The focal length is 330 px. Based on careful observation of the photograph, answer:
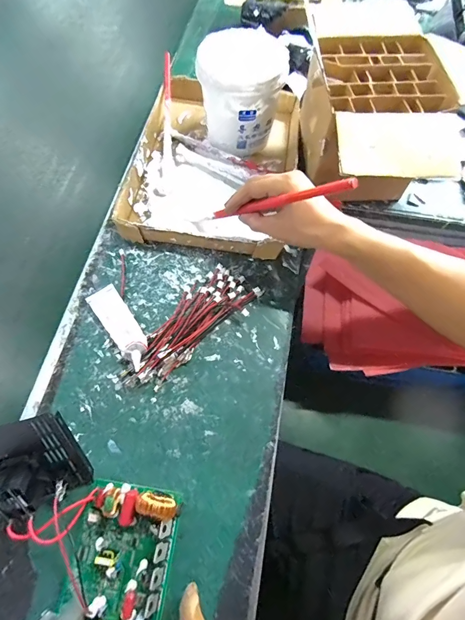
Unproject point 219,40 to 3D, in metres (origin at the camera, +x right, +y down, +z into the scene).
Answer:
(-0.018, -0.370, 0.457)

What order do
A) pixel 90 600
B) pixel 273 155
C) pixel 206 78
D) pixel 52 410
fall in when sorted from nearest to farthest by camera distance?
pixel 90 600, pixel 52 410, pixel 206 78, pixel 273 155

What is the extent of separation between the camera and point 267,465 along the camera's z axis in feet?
1.183

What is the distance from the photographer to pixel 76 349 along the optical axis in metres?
0.408

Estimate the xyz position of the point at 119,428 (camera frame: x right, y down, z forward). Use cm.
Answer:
(-12.7, 13.3, 37.3)

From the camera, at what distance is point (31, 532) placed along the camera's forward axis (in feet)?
0.992

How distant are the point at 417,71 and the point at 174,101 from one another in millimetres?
362

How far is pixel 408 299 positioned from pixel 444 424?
0.867m

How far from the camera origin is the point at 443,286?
338 millimetres

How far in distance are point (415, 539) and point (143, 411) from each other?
357mm

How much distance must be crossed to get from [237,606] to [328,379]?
0.868 m

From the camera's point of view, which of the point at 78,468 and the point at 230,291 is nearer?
the point at 78,468

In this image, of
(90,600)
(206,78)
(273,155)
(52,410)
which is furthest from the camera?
(273,155)

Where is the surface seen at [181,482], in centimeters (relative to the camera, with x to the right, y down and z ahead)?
(-5.4, 18.2, 35.2)

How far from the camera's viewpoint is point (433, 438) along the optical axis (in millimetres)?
1032

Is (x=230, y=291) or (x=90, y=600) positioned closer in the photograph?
(x=90, y=600)

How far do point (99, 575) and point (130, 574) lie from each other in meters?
0.028

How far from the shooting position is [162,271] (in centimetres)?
45.0

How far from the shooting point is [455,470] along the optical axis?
100.4 cm

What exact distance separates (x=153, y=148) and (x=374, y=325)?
0.650 meters

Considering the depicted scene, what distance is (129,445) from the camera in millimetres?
365

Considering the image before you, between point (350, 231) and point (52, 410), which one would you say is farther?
point (52, 410)

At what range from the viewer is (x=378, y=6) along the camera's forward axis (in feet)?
1.634
